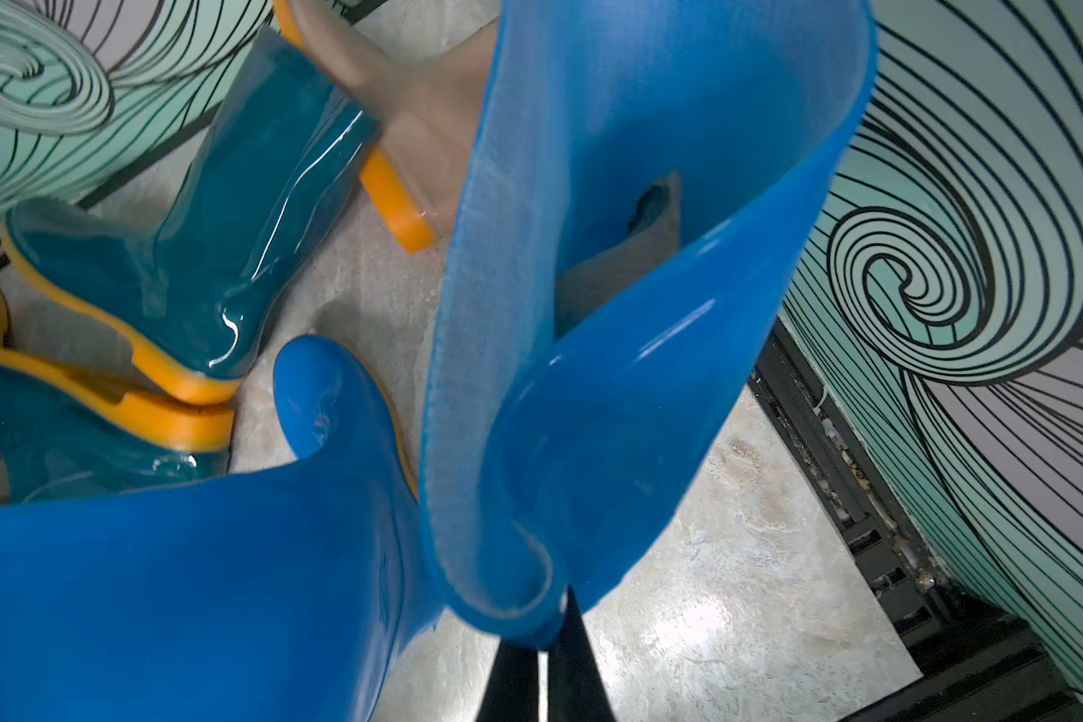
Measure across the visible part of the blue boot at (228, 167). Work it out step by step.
Physical span ≈ 26.6 cm
Opposite edges: (105, 322), (312, 63)
Span in the image = sqrt((312 - 105)^2 + (322 - 63)^2) = 332 px
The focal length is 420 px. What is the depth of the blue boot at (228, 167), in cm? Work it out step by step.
Depth = focal length * physical span / span in the image = 420 * 26.6 / 332 = 33.7 cm
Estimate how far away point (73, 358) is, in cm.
43.5
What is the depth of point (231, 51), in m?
0.443
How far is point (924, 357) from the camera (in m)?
0.267
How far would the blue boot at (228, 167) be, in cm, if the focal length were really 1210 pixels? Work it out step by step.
Depth = focal length * physical span / span in the image = 1210 * 26.6 / 332 = 96.9 cm
